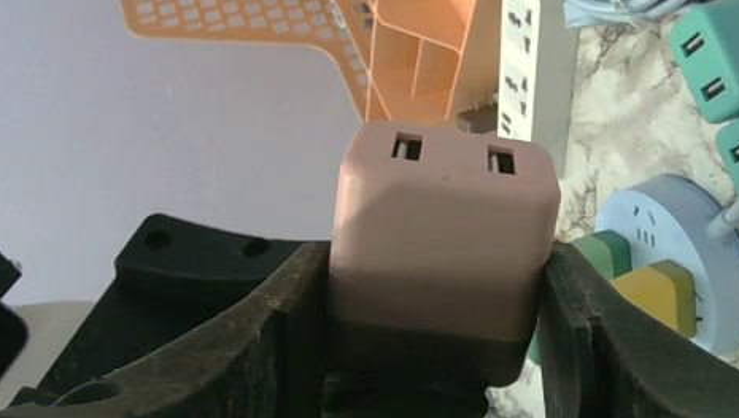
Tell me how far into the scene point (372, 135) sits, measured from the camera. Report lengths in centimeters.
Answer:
Roughly 12.9cm from the viewpoint.
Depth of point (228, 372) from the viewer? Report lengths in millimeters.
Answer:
I'd estimate 84mm.
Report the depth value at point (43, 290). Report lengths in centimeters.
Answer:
Estimated at 81.6cm.
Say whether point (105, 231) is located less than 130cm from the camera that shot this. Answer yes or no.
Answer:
yes
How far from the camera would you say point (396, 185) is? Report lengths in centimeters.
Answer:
Somewhere near 12.0cm.
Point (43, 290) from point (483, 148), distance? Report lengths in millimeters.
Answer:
Best guess: 790mm.
